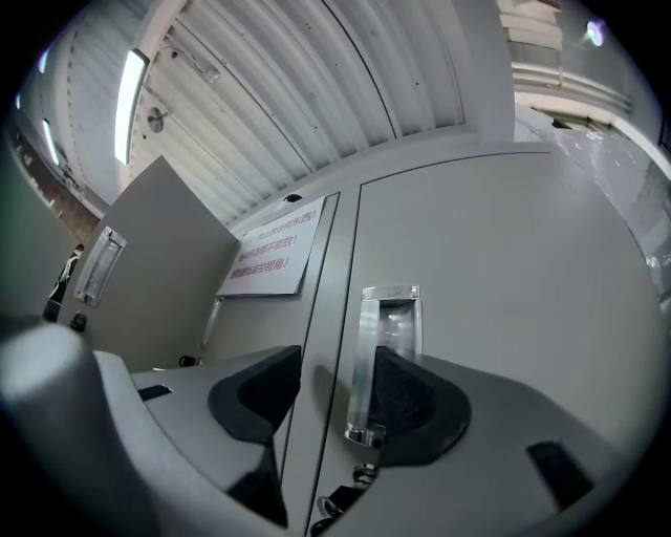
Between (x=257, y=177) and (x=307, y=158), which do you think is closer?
(x=307, y=158)

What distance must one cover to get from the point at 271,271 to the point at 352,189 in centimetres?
15.3

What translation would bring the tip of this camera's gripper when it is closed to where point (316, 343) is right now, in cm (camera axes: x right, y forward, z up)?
(-0.9, 1.2, -0.5)

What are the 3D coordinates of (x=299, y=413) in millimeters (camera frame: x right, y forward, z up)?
(-28, 94, -108)

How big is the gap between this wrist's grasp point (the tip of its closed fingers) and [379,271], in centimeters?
6.8

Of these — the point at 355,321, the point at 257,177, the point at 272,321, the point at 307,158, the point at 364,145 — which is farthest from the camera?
the point at 257,177

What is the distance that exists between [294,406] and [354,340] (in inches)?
2.89

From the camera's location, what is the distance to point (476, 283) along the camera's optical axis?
0.081 metres

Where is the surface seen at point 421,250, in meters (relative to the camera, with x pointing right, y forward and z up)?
(0.065, 0.112, 0.016)

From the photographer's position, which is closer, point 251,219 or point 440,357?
point 440,357

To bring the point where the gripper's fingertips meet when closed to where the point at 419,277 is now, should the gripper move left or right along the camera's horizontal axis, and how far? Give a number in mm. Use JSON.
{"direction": "right", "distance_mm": 65}

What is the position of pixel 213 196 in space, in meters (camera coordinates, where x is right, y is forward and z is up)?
(-1.522, 1.575, 0.920)

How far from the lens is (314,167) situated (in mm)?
1212

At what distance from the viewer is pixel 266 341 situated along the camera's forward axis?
0.478 ft

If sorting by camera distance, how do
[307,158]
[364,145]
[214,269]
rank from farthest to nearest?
[307,158] → [364,145] → [214,269]

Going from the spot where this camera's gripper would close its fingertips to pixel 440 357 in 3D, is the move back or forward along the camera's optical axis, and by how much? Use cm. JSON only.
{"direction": "back", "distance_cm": 3.3}

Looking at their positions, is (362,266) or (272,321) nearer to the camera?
(362,266)

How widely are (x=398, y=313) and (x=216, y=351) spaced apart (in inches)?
9.88

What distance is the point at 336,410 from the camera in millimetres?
85

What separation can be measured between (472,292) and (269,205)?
1.649 meters

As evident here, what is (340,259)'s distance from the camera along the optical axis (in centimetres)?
14.9

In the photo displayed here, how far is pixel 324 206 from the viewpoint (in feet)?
0.695

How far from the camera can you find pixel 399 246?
0.403ft

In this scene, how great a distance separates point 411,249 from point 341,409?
0.410ft

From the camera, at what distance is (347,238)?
6.19 inches

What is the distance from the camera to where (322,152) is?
1.094 meters

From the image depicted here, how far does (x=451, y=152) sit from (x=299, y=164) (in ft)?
4.555
